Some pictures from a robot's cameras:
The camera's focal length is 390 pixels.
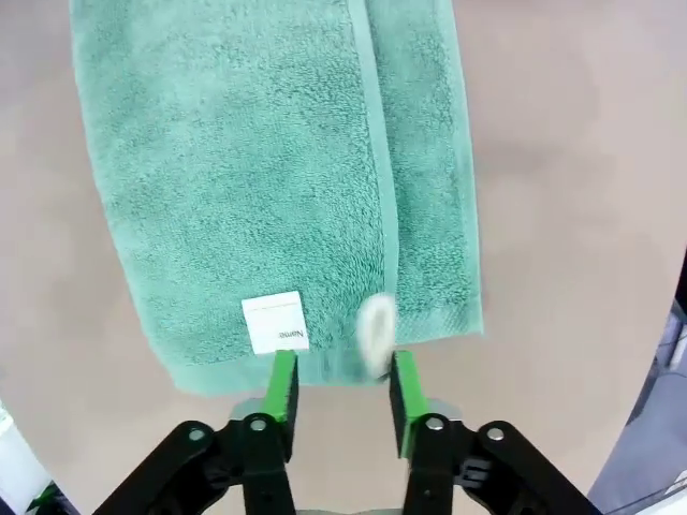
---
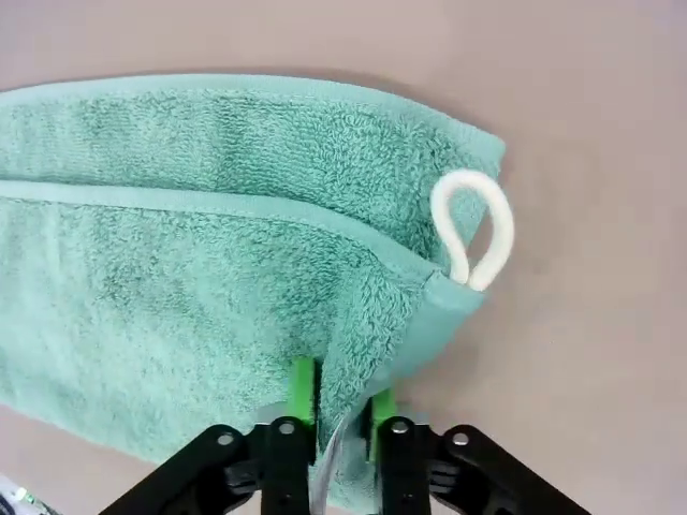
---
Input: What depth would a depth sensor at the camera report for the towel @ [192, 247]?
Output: About 13.6 centimeters
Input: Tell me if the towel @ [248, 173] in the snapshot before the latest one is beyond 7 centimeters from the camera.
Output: Yes
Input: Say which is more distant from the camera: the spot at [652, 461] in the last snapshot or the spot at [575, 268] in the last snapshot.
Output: The spot at [652, 461] in the last snapshot
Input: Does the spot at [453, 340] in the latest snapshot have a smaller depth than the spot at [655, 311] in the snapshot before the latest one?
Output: Yes
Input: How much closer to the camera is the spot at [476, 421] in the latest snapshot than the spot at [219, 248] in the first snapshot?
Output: 3.2 centimeters
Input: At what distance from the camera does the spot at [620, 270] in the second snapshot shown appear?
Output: About 13.1 centimeters
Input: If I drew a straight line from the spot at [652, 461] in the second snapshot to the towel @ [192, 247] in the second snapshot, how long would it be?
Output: About 30.5 centimeters
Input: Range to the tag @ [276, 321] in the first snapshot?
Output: About 21.4 centimeters
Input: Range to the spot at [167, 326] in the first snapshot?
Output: About 21.8 centimeters
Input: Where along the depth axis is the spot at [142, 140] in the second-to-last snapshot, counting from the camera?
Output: About 17.5 centimeters
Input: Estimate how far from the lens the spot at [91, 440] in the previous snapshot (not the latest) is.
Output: About 26.9 centimeters
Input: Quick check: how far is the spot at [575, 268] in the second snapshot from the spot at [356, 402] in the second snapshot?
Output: About 9.7 centimeters
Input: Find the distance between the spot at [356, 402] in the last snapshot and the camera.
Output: About 11.6 centimeters
